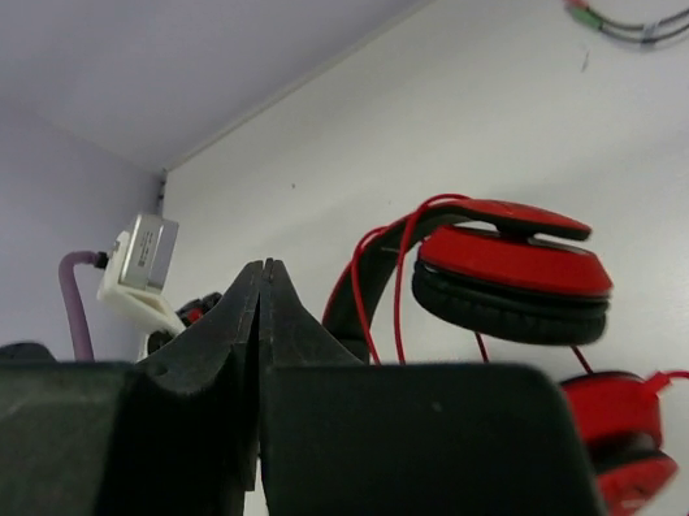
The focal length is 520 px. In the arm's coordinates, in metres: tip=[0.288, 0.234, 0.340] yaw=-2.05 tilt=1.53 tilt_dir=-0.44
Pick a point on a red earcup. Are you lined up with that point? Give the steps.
Red earcup: at (481, 255)
Going straight down, the gripper lands at: (620, 439)
Offset right in the picture ≈ 0.025 m (as if seen from straight overhead; perspective puts the point's pixel left of the landing spot)
Offset up in the picture ≈ 0.039 m
Picture right, in the arm's axes = (cos(yaw), sin(yaw)) = (cos(-2.05), sin(-2.05)) = (-0.461, -0.887)
Picture up, in the arm's axes = (-sin(yaw), cos(yaw)) = (0.887, -0.461)
Move = offset right × picture right + offset up × picture up = 0.025 × (-0.461, -0.887) + 0.039 × (0.887, -0.461) = (0.023, -0.040) m
Target = tip + move = (0.288, 0.234) + (0.023, -0.040) = (0.311, 0.194) m
Length of the move = √(0.023² + (-0.040)²) = 0.046 m
Lined up (within 0.02 m)? 0.046 ≥ 0.02, so no
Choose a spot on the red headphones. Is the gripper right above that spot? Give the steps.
Red headphones: at (502, 282)
Going straight down, the gripper lands at: (620, 439)
Offset right in the picture ≈ 0.029 m (as if seen from straight overhead; perspective puts the point's pixel left of the landing spot)
Offset up in the picture ≈ 0.024 m
Picture right, in the arm's axes = (cos(yaw), sin(yaw)) = (cos(-2.05), sin(-2.05)) = (-0.461, -0.887)
Picture up, in the arm's axes = (-sin(yaw), cos(yaw)) = (0.887, -0.461)
Move = offset right × picture right + offset up × picture up = 0.029 × (-0.461, -0.887) + 0.024 × (0.887, -0.461) = (0.008, -0.037) m
Target = tip + move = (0.288, 0.234) + (0.008, -0.037) = (0.296, 0.197) m
Length of the move = √(0.008² + (-0.037)²) = 0.038 m
Lined up (within 0.02 m)? 0.038 ≥ 0.02, so no
